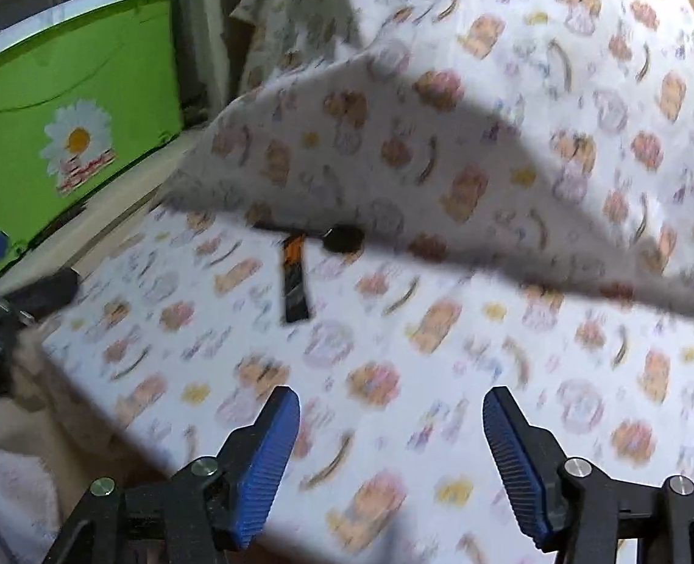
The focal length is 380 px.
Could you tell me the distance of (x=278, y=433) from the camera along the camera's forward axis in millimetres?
93

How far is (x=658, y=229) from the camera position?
0.21m

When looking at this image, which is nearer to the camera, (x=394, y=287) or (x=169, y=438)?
(x=169, y=438)

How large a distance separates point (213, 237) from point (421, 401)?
0.840ft

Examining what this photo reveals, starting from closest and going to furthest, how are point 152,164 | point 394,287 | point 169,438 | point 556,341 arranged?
point 169,438
point 556,341
point 394,287
point 152,164

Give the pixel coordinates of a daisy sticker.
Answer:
(80, 139)

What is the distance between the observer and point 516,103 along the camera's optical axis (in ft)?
0.67

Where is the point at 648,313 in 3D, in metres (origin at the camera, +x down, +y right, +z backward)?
(0.023, 0.242, -0.230)

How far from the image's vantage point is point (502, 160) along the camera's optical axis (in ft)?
0.74

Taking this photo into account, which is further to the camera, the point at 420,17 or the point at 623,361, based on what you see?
the point at 420,17

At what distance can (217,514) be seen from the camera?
6.2cm

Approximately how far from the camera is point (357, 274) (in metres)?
0.29

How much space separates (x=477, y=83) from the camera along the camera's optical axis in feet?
0.69

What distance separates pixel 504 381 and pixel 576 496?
160mm

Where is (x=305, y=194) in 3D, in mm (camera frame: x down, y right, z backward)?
(-78, -38, -330)

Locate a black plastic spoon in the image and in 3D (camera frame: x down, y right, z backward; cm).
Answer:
[341, 240], at (-3.6, -0.5, -32.0)

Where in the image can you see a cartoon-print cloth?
[454,349]

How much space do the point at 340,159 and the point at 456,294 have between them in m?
0.14

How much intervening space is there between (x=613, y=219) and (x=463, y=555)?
23.3cm

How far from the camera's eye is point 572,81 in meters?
0.20
